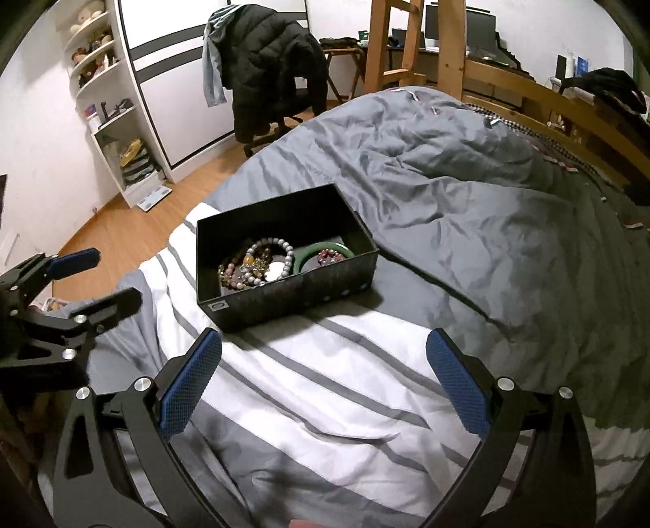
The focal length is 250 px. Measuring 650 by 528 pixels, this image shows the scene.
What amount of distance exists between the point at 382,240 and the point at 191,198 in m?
1.525

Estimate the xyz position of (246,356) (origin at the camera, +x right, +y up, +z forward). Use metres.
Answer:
(-0.075, -0.089, 0.218)

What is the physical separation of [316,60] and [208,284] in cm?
114.4

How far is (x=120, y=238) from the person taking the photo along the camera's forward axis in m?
1.290

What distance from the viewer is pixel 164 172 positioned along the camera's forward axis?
1622 millimetres

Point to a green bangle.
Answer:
[318,247]

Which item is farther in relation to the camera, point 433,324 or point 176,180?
point 176,180

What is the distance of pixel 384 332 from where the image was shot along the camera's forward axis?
0.745 ft

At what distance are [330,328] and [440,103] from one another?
544 millimetres

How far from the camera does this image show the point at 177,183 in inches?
63.47

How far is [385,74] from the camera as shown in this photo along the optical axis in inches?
22.91

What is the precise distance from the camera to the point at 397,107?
0.427m

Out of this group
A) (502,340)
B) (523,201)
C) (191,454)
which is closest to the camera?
(191,454)

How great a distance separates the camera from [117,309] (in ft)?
0.353

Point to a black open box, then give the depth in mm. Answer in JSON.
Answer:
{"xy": [293, 293], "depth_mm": 230}

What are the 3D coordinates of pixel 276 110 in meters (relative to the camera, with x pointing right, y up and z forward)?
(-0.273, 0.840, 1.188)

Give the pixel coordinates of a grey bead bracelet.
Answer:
[272, 260]

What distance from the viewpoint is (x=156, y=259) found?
1.198 feet

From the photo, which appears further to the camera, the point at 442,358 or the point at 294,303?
the point at 294,303

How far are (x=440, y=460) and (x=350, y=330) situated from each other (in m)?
0.149
